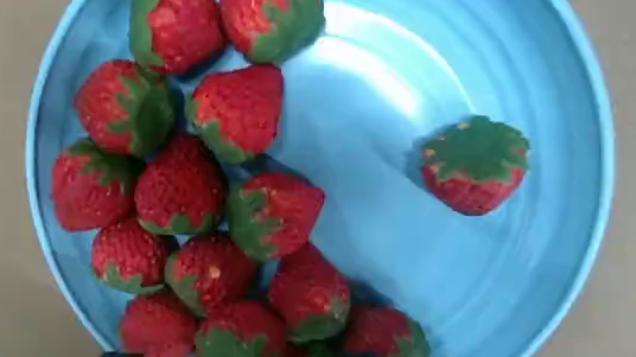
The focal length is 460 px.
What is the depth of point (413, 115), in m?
0.164
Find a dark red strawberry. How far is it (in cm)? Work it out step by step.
Location: (208, 217)
Edge pixels: (149, 160), (213, 227)
Apparent size = sqrt((213 - 149)^2 + (227 - 160)^2) = 93 px
Actual size: about 3.2 cm
Distance = focal length * actual size / apparent size = 460 * 3.2 / 93 = 15.8 cm
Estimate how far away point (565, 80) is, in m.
0.139
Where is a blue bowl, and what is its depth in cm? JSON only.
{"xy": [553, 109], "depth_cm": 14.7}
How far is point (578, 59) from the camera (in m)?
0.132
